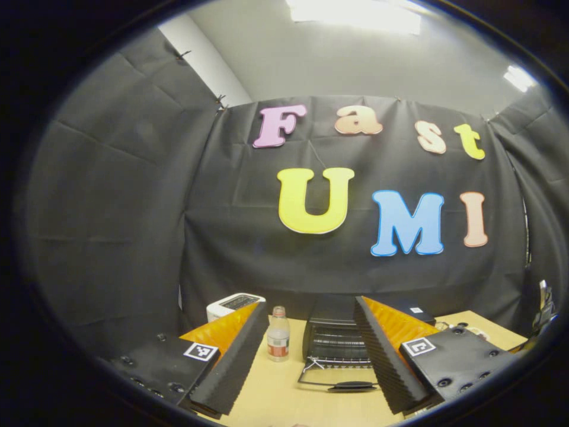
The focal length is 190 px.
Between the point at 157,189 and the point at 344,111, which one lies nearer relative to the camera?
the point at 157,189

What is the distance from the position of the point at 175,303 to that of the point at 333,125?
54.51 inches

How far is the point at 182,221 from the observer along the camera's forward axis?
2.978 feet

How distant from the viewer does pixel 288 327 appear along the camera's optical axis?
44.5 centimetres

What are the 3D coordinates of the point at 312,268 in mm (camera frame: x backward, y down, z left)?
(-774, 267, -115)

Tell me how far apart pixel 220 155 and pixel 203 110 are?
471mm

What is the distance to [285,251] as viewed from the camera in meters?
0.816

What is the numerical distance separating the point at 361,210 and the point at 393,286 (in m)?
0.417

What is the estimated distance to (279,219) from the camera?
0.849 metres

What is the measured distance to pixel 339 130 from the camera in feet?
3.039

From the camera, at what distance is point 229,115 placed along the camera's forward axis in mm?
1176

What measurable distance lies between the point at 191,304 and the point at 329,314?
828 mm

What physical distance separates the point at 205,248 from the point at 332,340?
753 mm

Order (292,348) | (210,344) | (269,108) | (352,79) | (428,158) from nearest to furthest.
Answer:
(210,344) < (292,348) < (428,158) < (269,108) < (352,79)

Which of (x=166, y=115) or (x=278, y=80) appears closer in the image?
(x=166, y=115)

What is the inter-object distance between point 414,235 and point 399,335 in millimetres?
808

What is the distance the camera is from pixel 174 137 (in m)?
0.853

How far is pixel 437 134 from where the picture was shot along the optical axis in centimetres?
77.9

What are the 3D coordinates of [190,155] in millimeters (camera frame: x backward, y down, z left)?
(-968, -386, 557)

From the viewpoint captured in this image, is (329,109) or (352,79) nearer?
(329,109)

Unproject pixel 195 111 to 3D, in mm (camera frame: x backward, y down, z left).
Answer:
(-989, -768, 614)

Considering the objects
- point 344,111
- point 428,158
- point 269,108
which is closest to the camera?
point 428,158

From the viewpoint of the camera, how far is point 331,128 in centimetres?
94.4
